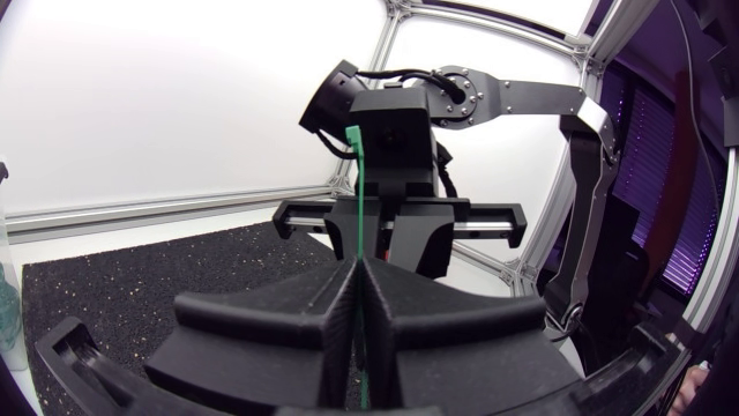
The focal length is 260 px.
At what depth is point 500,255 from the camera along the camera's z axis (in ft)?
2.393

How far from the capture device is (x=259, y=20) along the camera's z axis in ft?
1.522

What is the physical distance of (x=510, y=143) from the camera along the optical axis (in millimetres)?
701

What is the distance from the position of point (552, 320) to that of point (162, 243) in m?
0.676

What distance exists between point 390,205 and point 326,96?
0.108 m

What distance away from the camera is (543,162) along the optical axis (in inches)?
25.66

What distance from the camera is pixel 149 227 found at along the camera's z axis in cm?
38.5

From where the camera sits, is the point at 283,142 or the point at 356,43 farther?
the point at 356,43

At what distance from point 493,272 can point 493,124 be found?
46.1 centimetres

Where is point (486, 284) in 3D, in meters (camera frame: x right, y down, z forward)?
(0.357, 0.269, 0.633)

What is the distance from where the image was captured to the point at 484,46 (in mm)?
706

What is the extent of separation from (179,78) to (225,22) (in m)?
0.146

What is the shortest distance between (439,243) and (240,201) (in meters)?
0.569

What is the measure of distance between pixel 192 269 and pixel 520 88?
47.9 centimetres

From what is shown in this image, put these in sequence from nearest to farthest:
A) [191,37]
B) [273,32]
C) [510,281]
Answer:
[191,37]
[273,32]
[510,281]

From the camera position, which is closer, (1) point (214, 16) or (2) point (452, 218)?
(2) point (452, 218)

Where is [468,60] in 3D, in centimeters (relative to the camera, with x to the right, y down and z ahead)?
(36.2, -42.2, 73.9)

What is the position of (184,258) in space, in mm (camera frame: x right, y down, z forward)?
(-280, 112, 343)

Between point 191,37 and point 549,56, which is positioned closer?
point 191,37

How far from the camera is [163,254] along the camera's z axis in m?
0.324

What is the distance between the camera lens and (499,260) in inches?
28.74

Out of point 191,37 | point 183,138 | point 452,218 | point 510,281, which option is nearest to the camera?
point 452,218

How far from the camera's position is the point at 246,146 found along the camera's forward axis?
1.962 feet
